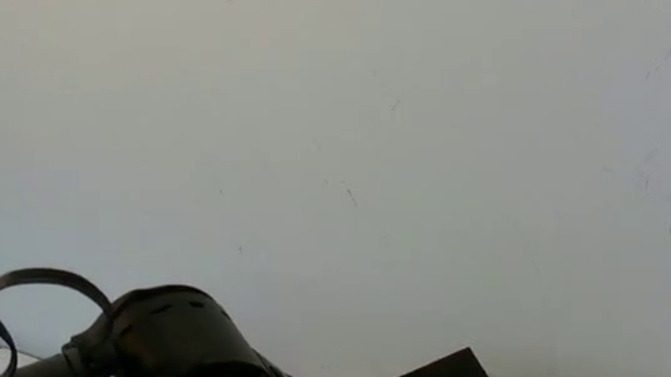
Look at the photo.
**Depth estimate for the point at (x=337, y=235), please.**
Looks like 75.0 cm.

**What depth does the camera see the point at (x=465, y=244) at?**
Roughly 69.6 cm from the viewpoint.

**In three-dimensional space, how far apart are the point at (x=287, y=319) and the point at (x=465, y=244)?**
Estimated: 18.3 cm.

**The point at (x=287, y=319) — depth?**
Roughly 82.5 cm from the viewpoint.

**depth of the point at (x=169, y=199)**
It's 81.8 cm away.

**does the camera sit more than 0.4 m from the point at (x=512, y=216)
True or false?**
True

